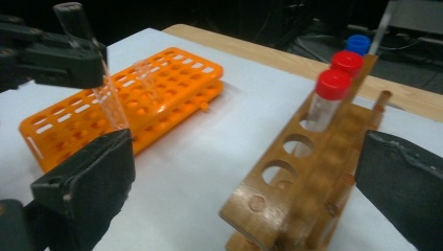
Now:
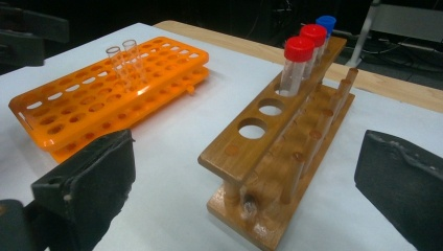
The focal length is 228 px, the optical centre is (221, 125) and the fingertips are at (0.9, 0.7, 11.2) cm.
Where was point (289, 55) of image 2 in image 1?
[322, 92]
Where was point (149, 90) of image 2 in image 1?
[163, 111]
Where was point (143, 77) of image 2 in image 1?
[155, 96]
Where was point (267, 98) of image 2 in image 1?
[294, 134]
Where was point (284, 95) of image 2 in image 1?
[312, 130]
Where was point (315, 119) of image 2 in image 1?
[340, 144]
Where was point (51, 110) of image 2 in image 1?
[61, 134]
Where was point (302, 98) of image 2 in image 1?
[332, 133]
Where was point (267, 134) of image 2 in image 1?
[297, 182]
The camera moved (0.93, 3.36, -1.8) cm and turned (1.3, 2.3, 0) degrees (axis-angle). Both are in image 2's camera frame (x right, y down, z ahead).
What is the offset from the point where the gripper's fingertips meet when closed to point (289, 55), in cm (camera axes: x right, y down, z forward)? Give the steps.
Match in image 1: (322, 92)
Lens distortion: small
With the camera's turn undone = (322, 92) rotated by (-1.3, -2.3, 0) degrees = (311, 98)
Parallax in y = 98 - 55 = 43 px
Pixels from centre = 98 - 125 = -27 px
Depth = (focal length · move down - pixels from centre · move ahead) / parallax = (228 · 3.36 - (-27) · (-1.8)) / 43 = (766.08 - 48.6) / 43 = 717.48 / 43 = 16.7 cm
Right of the camera = (x - centre x) · depth / focal length = (289 - 221) · 16.7 / 228 = 5.0 cm
Down from the camera = (y - centre y) · depth / focal length = (55 - 125) · 16.7 / 228 = -5.1 cm
Offset = (right, down, depth) - fingertips = (5.0, -5.1, 16.7) - (0.9, 0.7, 11.2) = (4.1, -5.8, 5.5) cm
Between the fingers? no
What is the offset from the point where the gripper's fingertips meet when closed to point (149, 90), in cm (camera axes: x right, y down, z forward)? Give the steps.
Match in image 1: (163, 111)
Lens distortion: small
With the camera's turn undone = (163, 111) rotated by (-1.3, -2.3, 0) degrees = (153, 116)
Parallax in y = 116 - 90 = 26 px
Pixels from centre = 116 - 125 = -9 px
Depth = (focal length · move down - pixels from centre · move ahead) / parallax = (228 · 3.36 - (-9) · (-1.8)) / 26 = (766.08 - 16.2) / 26 = 749.88 / 26 = 28.8 cm
Right of the camera = (x - centre x) · depth / focal length = (149 - 221) · 28.8 / 228 = -9.1 cm
Down from the camera = (y - centre y) · depth / focal length = (90 - 125) · 28.8 / 228 = -4.4 cm
Offset = (right, down, depth) - fingertips = (-9.1, -4.4, 28.8) - (0.9, 0.7, 11.2) = (-10.0, -5.1, 17.6) cm
Between the fingers? no
